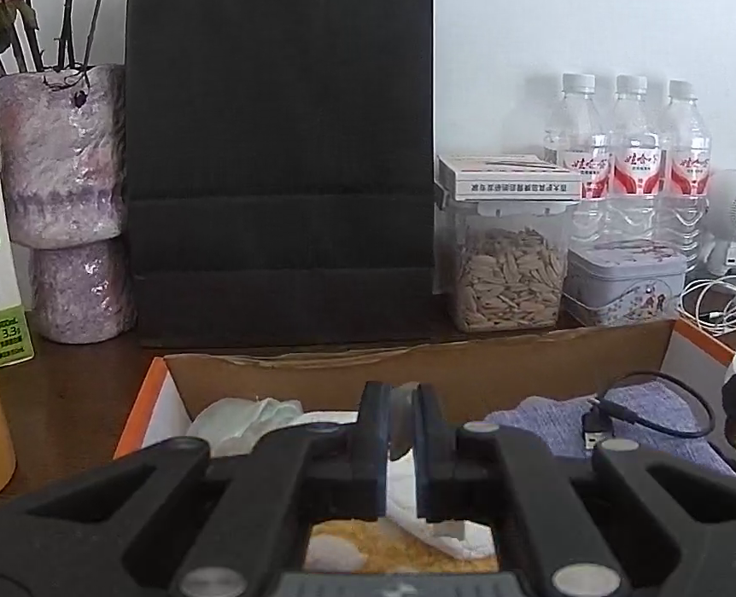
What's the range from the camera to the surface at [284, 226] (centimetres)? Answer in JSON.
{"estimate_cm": 51.1}

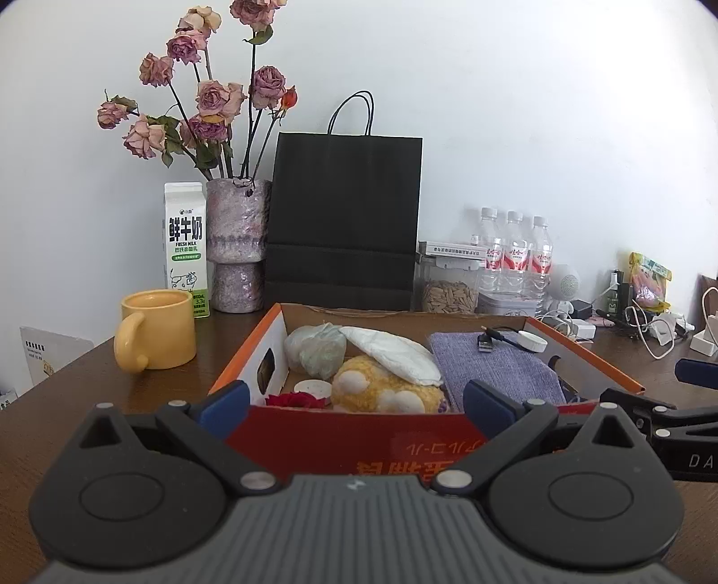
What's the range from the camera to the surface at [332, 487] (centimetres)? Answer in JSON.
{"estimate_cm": 5.7}

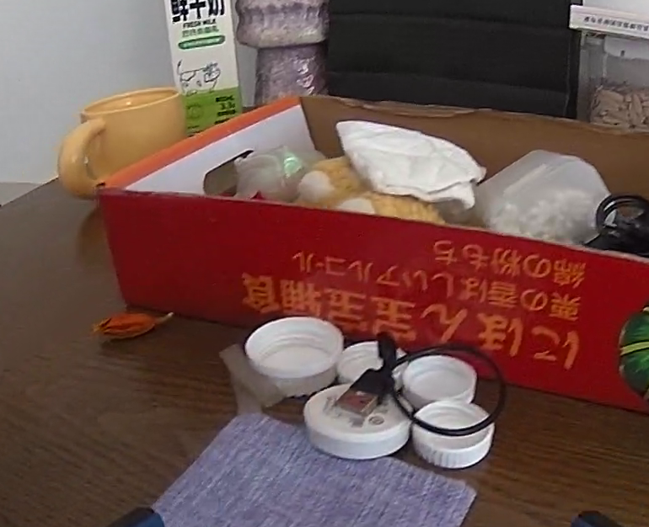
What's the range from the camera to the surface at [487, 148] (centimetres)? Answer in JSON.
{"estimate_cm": 43.6}

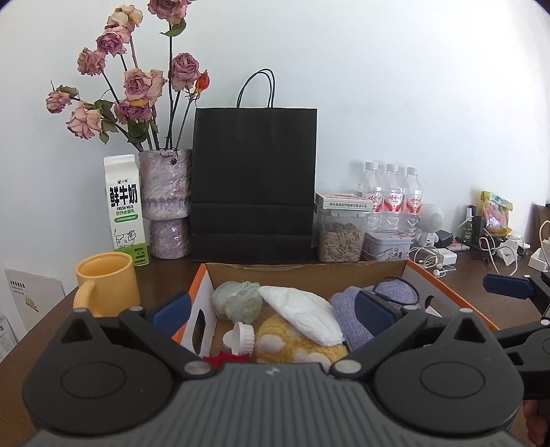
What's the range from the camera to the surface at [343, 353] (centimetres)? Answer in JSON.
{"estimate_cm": 21.3}

